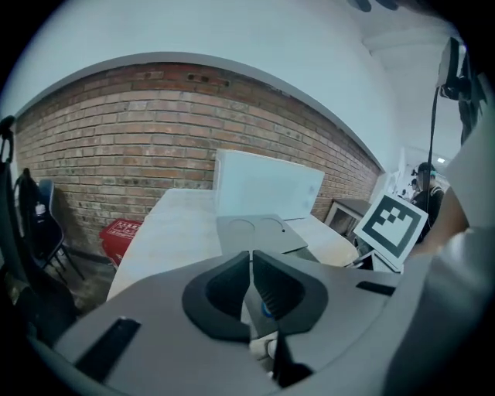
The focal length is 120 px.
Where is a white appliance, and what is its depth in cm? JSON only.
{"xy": [251, 185], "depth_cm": 38.2}
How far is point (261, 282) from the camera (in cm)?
9.2
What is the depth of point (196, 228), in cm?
36.9
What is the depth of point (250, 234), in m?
0.33
